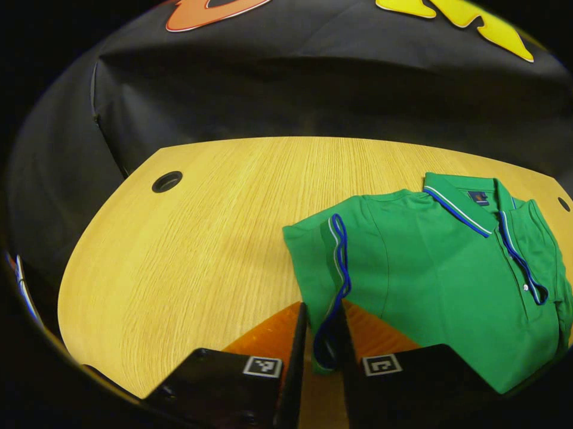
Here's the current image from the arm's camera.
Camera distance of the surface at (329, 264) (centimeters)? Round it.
14
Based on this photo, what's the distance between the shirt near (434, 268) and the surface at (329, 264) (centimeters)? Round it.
9
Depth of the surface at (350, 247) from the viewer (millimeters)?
150
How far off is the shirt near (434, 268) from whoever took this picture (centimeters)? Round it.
12
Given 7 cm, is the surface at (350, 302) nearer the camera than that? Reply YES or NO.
NO
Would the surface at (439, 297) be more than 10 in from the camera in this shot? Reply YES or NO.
NO
